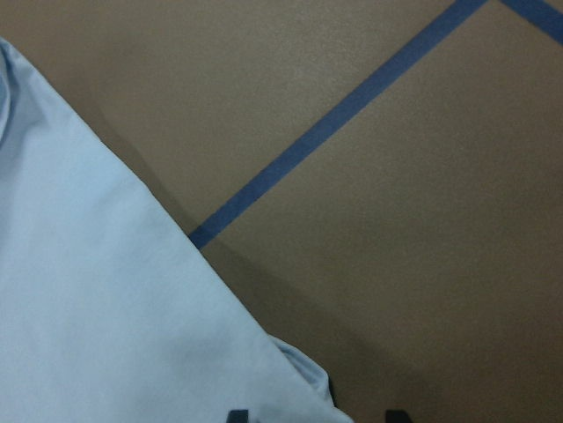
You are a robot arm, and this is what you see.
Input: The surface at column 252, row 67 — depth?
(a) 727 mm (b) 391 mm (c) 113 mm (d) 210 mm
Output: (d) 210 mm
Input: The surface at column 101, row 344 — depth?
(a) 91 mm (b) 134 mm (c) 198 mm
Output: (c) 198 mm
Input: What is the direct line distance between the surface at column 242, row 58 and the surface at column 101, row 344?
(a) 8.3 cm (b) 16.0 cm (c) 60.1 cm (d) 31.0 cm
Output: (b) 16.0 cm
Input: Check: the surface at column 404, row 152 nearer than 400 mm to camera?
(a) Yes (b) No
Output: (a) Yes
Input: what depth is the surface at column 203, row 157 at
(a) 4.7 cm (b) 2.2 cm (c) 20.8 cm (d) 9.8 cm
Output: (c) 20.8 cm
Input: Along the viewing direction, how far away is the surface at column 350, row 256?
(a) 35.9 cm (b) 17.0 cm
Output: (b) 17.0 cm
